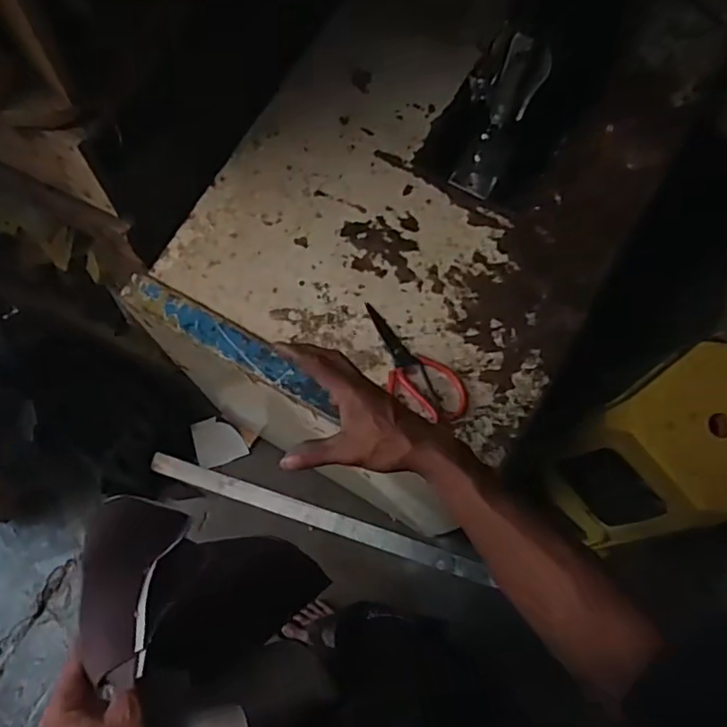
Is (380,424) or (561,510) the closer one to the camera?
(380,424)

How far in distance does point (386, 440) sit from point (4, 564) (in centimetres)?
139.5

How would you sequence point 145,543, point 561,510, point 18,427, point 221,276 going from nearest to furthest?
point 145,543, point 221,276, point 561,510, point 18,427

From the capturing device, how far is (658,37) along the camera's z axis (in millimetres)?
959

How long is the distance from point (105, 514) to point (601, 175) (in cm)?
79.0

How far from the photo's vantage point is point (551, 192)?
35.32 inches

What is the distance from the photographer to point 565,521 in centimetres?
133.6

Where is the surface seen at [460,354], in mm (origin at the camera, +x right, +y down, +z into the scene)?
(128, -6, 813)

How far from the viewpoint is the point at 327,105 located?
93.5 cm

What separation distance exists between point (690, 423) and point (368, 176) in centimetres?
71.4

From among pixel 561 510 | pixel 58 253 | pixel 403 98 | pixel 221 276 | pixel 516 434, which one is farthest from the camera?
pixel 561 510

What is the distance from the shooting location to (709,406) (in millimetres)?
1065

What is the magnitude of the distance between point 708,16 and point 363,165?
531 mm

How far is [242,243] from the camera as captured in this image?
0.866m

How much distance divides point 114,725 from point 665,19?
1123mm

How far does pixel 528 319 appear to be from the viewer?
836 millimetres

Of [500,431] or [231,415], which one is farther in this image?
[231,415]

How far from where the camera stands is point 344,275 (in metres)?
0.854

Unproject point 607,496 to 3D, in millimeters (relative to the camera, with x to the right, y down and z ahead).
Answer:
(506, 286, 1244)

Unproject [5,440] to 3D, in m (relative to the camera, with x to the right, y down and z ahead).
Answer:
(-0.989, 0.216, 1.516)

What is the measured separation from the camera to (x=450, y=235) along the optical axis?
87.4cm

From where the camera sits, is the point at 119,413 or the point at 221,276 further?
the point at 119,413

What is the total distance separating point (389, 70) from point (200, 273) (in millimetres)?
437
